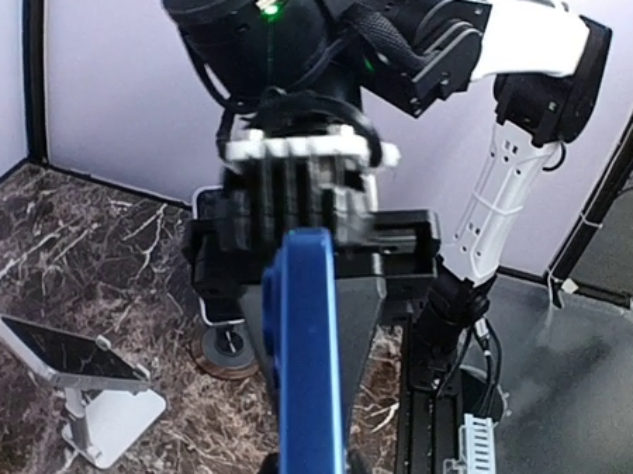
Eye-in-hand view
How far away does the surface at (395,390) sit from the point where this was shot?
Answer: 58 centimetres
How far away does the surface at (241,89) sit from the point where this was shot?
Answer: 20 centimetres
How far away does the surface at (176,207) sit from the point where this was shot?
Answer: 78 centimetres
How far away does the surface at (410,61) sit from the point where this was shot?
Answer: 21 centimetres
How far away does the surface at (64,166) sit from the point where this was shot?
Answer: 87 centimetres
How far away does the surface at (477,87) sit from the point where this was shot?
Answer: 67 centimetres
